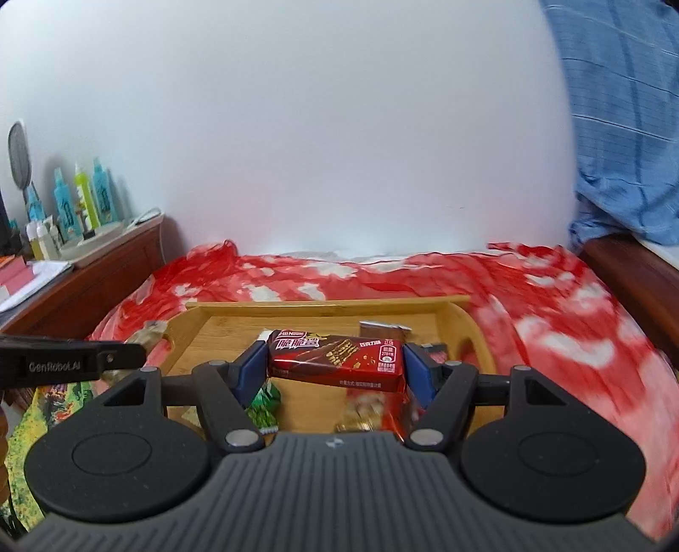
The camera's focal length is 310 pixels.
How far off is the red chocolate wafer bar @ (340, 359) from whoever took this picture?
5.1 inches
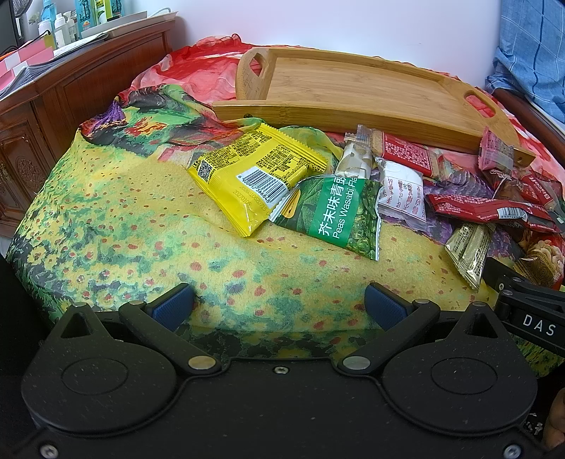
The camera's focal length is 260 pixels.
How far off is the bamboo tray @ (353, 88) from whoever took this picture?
11.3 inches
